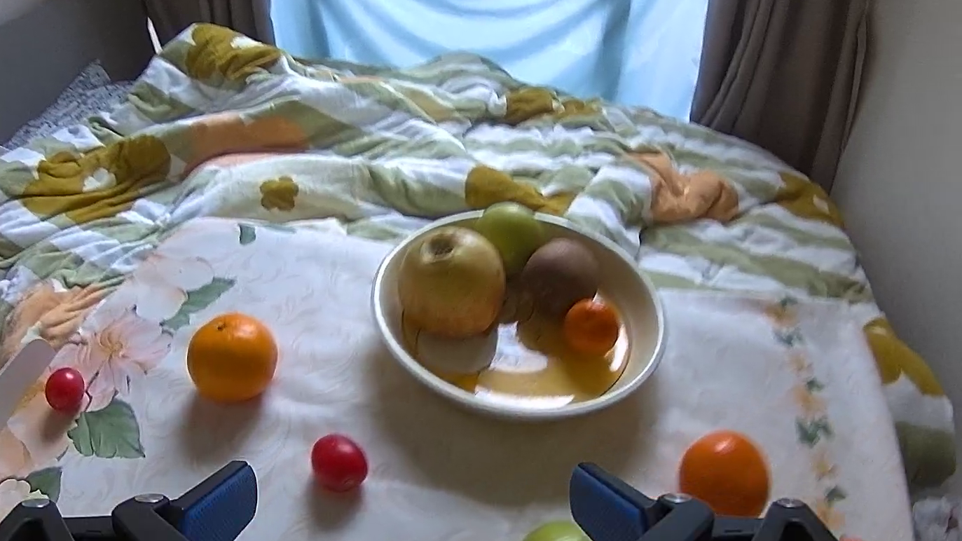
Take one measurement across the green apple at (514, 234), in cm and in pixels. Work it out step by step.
Physical size ≈ 4.6 cm
Edges: (492, 205), (530, 255)
Size in the image = √((530 − 492)² + (255 − 205)²) = 63 px
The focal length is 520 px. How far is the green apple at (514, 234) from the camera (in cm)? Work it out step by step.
Depth = focal length × physical size ÷ size in the image = 520 × 4.6 ÷ 63 = 38.0 cm
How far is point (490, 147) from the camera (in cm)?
97.2
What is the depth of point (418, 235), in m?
0.384
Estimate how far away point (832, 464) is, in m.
0.268
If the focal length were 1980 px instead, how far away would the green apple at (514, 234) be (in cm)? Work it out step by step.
Depth = focal length × physical size ÷ size in the image = 1980 × 4.6 ÷ 63 = 144.6 cm
